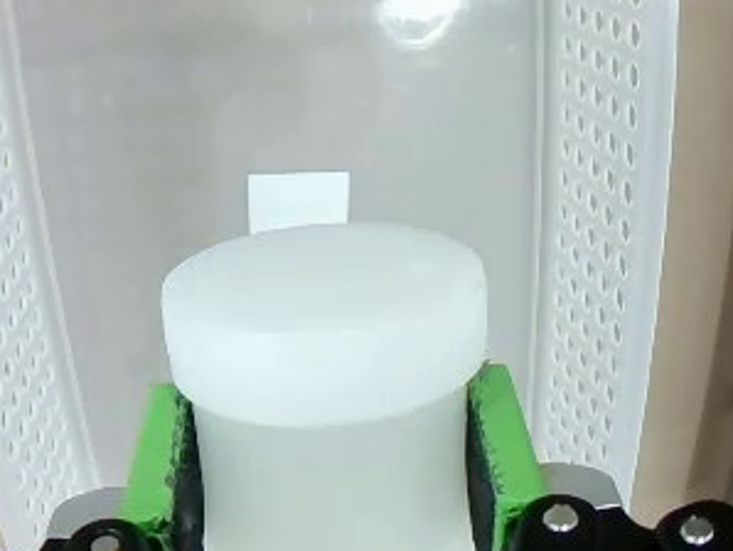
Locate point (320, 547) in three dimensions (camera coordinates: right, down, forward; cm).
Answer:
(-0.7, 4.3, 13.6)

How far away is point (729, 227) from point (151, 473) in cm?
28.6

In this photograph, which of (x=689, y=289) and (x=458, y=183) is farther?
(x=689, y=289)

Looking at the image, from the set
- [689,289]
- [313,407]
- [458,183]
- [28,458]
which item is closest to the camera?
[313,407]

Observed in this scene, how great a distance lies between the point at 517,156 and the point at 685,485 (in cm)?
19.2

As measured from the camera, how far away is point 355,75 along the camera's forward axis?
0.296m

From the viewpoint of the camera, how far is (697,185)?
333 mm

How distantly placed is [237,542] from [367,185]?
0.626ft

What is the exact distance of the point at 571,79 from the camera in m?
0.290

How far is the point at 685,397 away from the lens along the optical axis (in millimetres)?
376

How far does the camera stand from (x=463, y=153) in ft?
1.027

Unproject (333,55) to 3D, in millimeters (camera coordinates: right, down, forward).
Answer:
(-11, -73, 292)

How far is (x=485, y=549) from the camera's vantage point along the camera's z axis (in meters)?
0.127

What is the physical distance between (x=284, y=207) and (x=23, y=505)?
137 mm

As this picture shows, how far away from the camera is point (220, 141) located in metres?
0.299

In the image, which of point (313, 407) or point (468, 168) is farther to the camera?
point (468, 168)

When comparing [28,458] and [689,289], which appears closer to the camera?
[28,458]

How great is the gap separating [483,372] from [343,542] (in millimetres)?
35

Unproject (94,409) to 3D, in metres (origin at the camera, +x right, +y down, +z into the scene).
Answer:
(-0.105, 0.054, 0.335)

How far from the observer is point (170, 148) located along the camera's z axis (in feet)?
0.978

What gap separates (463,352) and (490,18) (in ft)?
0.619

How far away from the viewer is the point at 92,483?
13.53 inches

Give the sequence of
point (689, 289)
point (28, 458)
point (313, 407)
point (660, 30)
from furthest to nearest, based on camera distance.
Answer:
1. point (689, 289)
2. point (28, 458)
3. point (660, 30)
4. point (313, 407)
